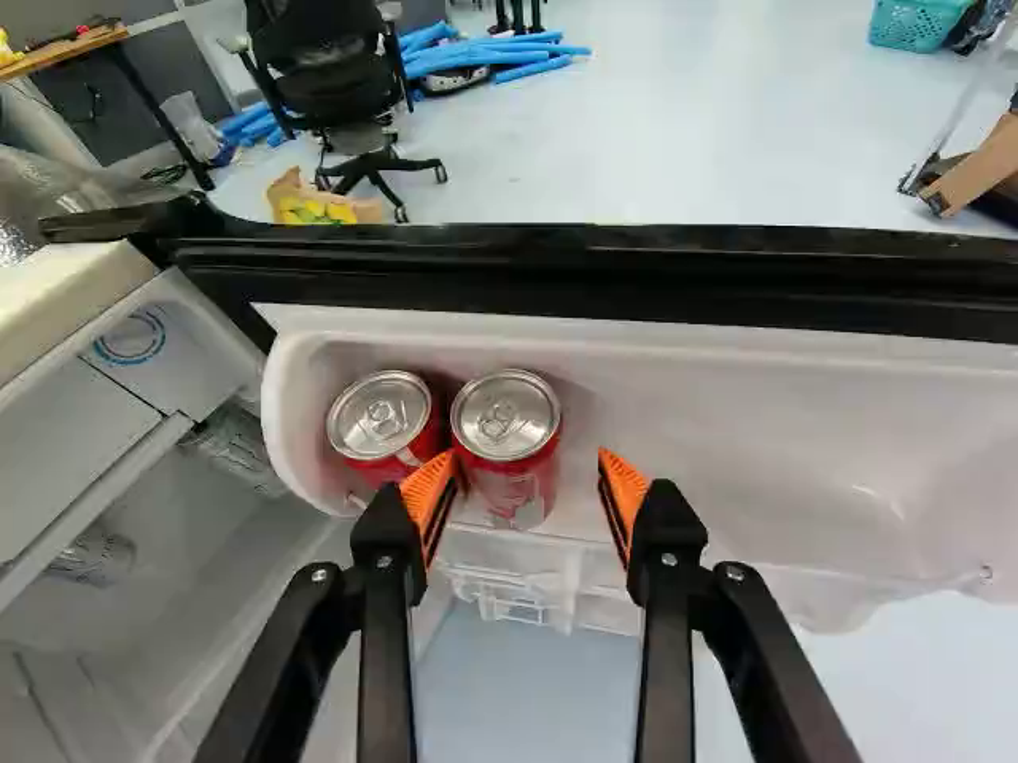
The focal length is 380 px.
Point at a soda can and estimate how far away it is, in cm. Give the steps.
Position in the image: (506, 412)
Edge pixels: (457, 449), (555, 449)
Span in the image = 555 − 457 = 98 px
Physical span ≈ 4.7 cm
Depth = focal length × physical span / span in the image = 380 × 4.7 / 98 = 18.2 cm
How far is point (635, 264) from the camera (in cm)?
14.0
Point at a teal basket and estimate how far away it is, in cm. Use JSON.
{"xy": [907, 24], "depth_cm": 229.2}
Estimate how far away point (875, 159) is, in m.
1.658
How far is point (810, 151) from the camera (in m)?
1.732
